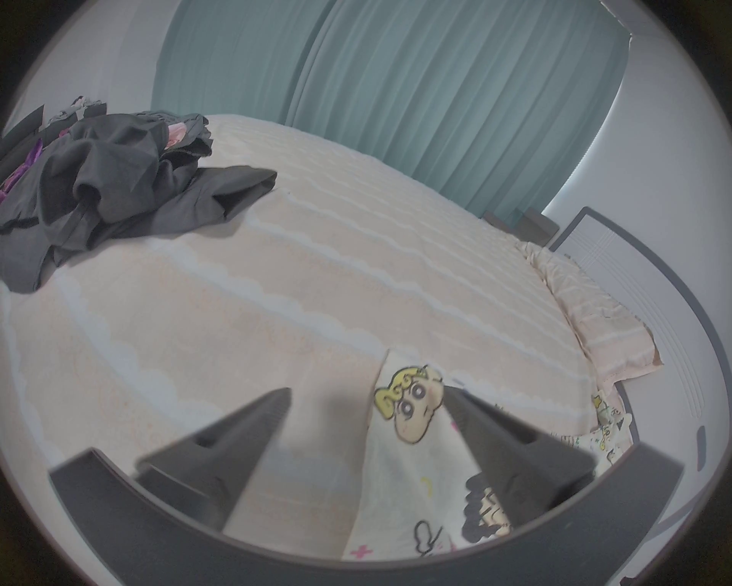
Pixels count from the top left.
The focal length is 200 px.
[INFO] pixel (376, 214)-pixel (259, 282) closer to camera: pixel (259, 282)
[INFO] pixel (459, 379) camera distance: 132 mm
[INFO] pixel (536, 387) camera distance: 162 mm
